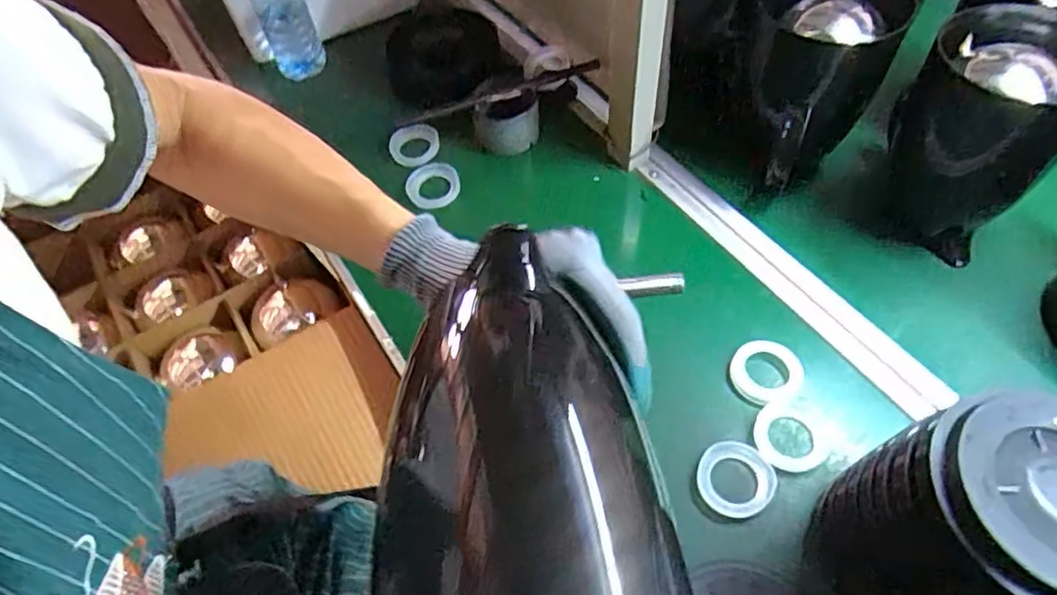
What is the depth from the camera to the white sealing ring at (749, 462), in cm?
49.8
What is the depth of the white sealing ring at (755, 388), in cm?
54.6
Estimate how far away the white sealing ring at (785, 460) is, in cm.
51.5
